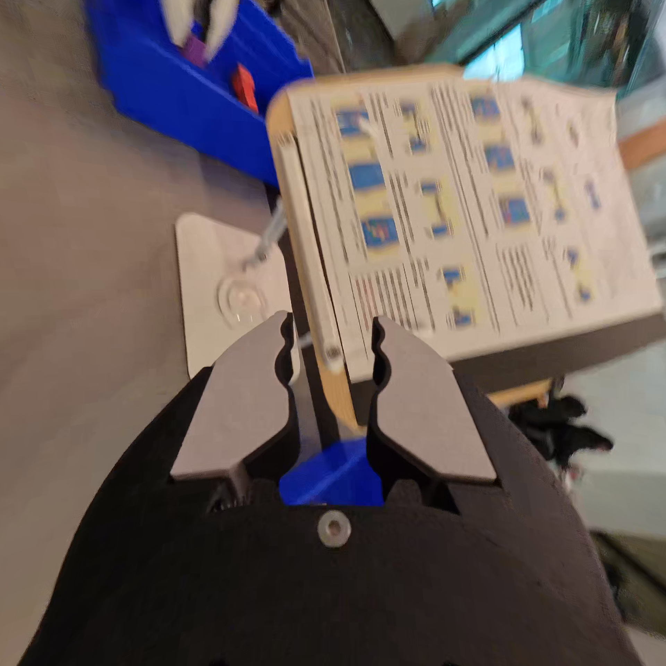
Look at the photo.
depth to the surface at x=647, y=359 (inches) ... 123.7
depth reading for the surface at x=252, y=416 (inches) ... 3.0
the surface at x=49, y=80 distance from the surface at x=77, y=309 (inches) ... 9.3
depth of the surface at x=77, y=309 (inches) ... 9.8
the surface at x=252, y=416–the surface at x=382, y=110 distance (inches) ... 12.9
nearer the camera, the surface at x=419, y=447 or the surface at x=382, y=110 ... surface at x=419, y=447
the surface at x=49, y=80 camera depth (inches) ... 10.8
the surface at x=241, y=285 depth (inches) ... 14.8
